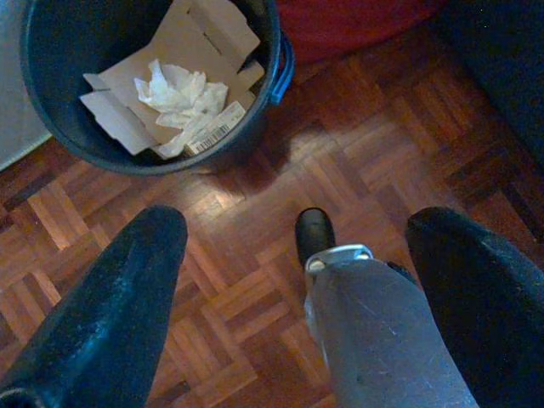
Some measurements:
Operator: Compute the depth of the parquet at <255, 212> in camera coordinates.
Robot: Roughly 64.0 cm.
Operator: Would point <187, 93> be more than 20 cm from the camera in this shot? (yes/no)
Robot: yes
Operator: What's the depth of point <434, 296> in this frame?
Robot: I'd estimate 8.9 cm.
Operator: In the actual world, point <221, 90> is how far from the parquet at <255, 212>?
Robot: Roughly 23.5 cm in a straight line.
